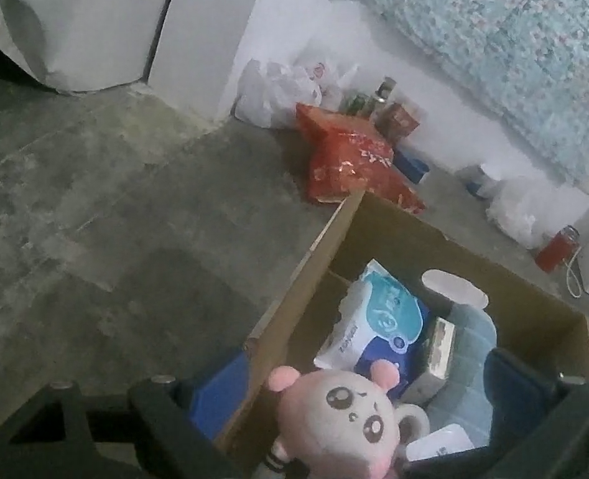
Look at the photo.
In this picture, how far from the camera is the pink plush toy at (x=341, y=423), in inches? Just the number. 11.9
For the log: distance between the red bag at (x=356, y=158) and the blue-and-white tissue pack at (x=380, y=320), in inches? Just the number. 37.2
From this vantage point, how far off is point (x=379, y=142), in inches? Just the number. 55.8
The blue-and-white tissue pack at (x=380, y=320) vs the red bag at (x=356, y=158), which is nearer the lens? blue-and-white tissue pack
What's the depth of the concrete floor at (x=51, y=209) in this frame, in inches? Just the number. 37.5
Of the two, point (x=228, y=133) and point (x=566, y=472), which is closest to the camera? point (x=566, y=472)
